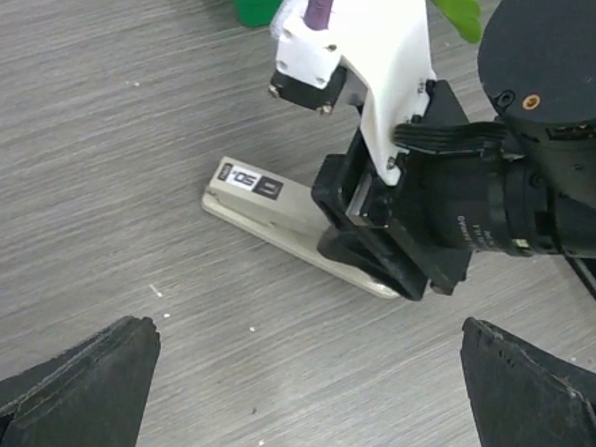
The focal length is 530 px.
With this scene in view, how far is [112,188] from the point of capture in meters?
0.356

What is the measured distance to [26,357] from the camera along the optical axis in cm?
32.1

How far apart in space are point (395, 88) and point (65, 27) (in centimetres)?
28.0

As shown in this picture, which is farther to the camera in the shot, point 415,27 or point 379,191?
point 379,191

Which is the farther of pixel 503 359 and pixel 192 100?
pixel 192 100

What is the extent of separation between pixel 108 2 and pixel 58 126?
0.326ft

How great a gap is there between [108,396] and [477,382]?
89 mm

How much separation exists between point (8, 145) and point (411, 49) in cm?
27.6

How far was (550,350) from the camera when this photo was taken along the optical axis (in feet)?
1.243

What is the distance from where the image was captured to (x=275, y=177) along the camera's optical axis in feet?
1.094

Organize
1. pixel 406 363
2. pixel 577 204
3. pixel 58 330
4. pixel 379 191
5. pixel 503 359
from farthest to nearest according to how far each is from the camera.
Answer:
pixel 406 363 > pixel 58 330 > pixel 379 191 > pixel 577 204 > pixel 503 359

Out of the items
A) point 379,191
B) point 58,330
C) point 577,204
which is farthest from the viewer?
point 58,330

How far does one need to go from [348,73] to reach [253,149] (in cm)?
19.8

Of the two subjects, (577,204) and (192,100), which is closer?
(577,204)

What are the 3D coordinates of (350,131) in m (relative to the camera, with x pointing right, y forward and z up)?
(0.039, 0.396, 0.067)

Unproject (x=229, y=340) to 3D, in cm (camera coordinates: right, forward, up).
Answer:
(-4.5, 34.3, -7.7)

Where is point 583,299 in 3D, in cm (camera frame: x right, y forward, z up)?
(21.9, 39.4, -5.8)

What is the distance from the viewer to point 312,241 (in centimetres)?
35.3

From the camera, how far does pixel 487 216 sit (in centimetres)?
21.0

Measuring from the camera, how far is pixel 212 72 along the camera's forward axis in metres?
0.389

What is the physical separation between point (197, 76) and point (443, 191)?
0.230 m

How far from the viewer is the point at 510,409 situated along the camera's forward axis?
0.109 meters

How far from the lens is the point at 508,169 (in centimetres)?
20.3
